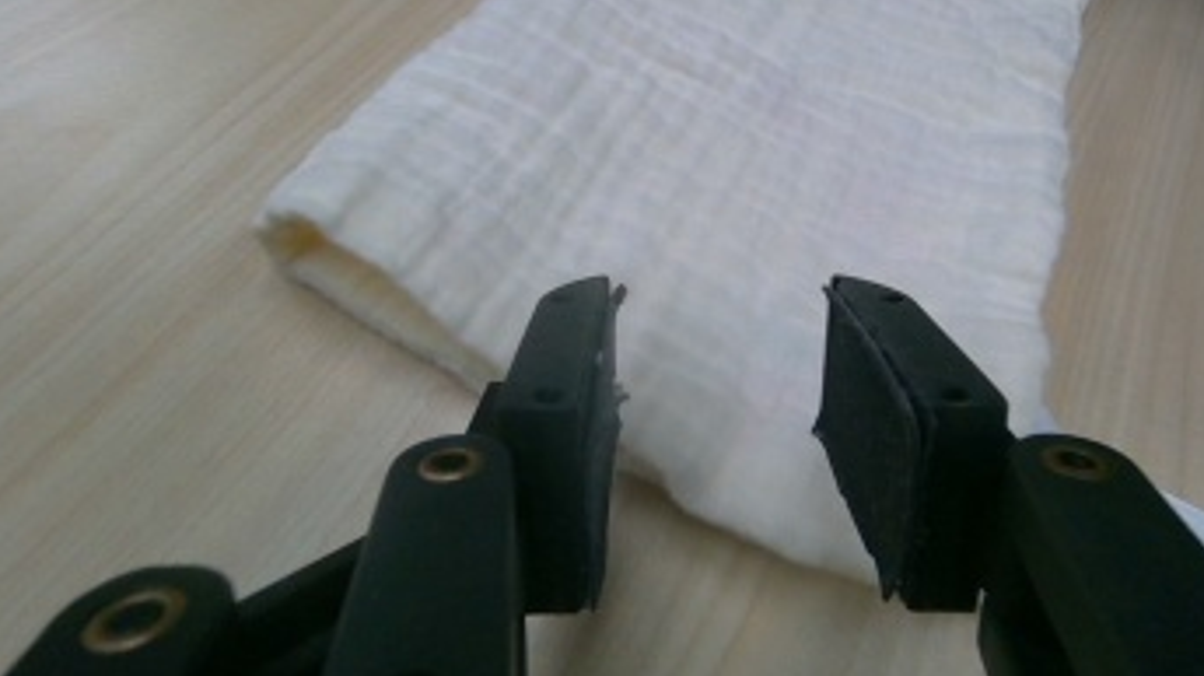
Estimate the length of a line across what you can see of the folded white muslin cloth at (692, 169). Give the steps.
True size ~ 16.6 cm
Opposite edges: (358, 108), (1057, 237)
Size in pixels = sqrt((1057 - 358)**2 + (237 - 108)**2) = 711 px
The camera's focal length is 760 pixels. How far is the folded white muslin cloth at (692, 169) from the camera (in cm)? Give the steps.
Depth = focal length * true size / size in pixels = 760 * 16.6 / 711 = 17.7 cm
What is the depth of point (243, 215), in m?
0.154
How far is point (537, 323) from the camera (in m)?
0.090
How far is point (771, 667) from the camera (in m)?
0.124
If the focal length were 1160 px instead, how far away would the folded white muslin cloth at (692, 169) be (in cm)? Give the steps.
Depth = focal length * true size / size in pixels = 1160 * 16.6 / 711 = 27.1 cm
